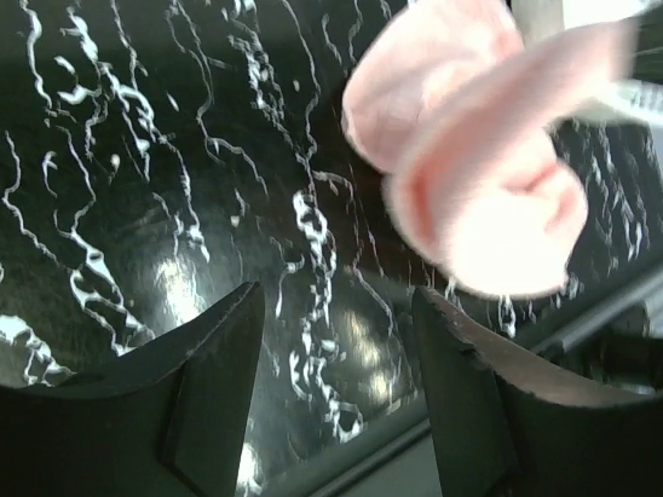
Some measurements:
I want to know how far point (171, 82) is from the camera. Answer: ~338 millimetres
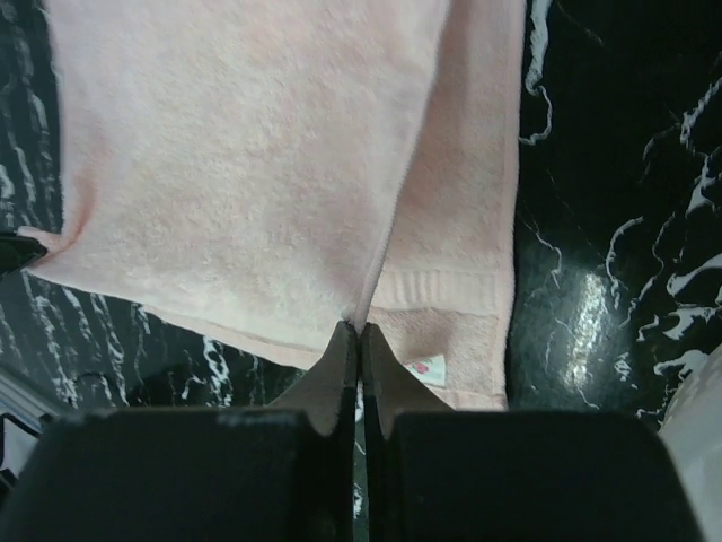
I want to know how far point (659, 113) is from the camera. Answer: ~161 millimetres
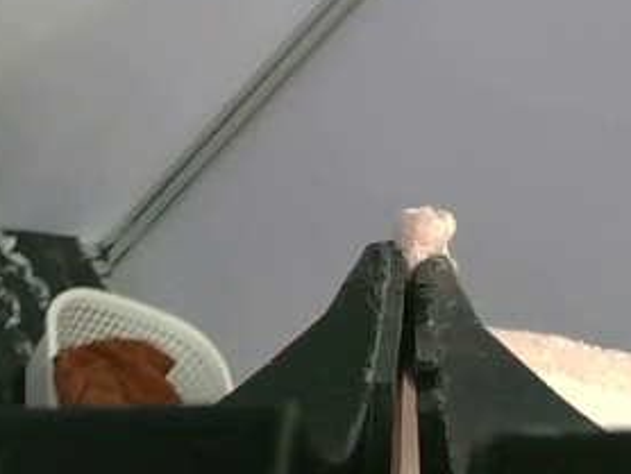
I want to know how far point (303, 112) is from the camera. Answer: ~1145 millimetres
